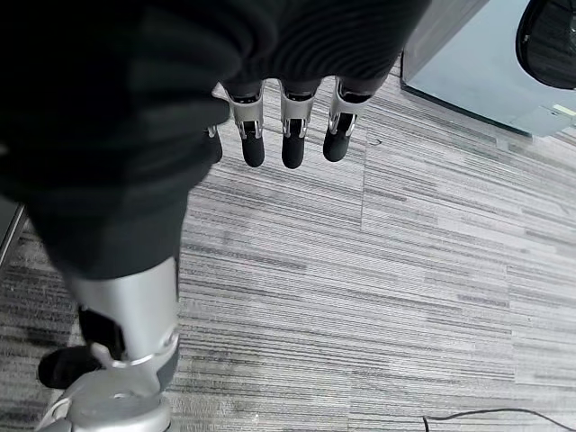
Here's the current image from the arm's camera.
From the camera, how far is the point at [495, 78]?
=> About 30.0 inches.
From the camera, how far is the point at [463, 202]?
=> About 32.4 inches.
From the camera, how far is the point at [173, 76]?
=> About 2.0 inches.
From the camera, how far is the point at [136, 332]?
=> About 2.8 inches.
From the camera, how far is the point at [147, 376]?
=> About 3.4 inches.
From the camera, how far is the point at [239, 45]?
=> About 2.4 inches.
